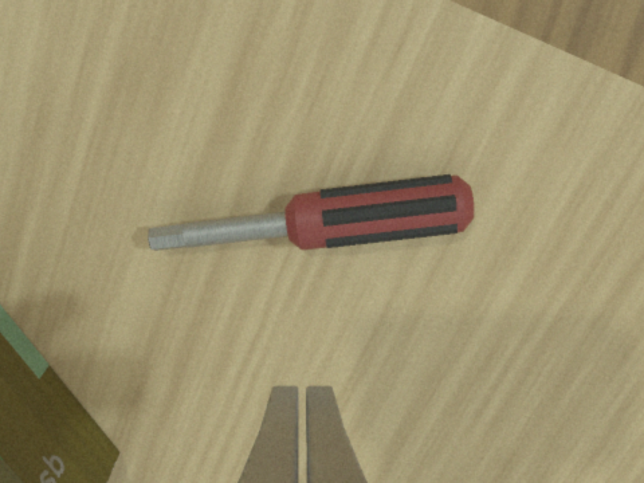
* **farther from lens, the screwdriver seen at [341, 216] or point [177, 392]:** point [177, 392]
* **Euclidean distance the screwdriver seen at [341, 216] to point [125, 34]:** 0.073 m
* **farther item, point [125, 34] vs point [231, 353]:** point [231, 353]
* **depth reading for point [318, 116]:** 0.180 m
